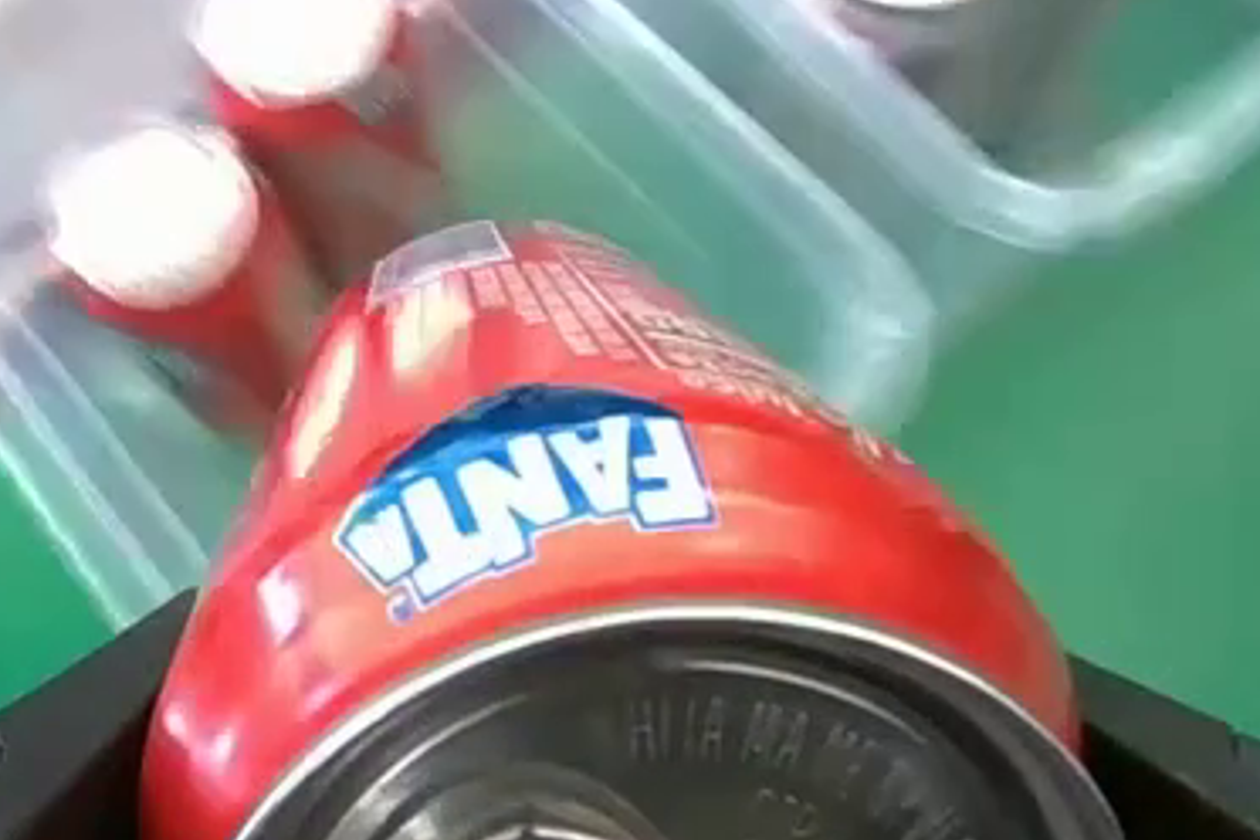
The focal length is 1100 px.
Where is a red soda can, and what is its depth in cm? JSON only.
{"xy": [614, 777], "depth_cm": 6.3}
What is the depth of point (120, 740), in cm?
7.4
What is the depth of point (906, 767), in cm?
6.4
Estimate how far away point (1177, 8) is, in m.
0.438
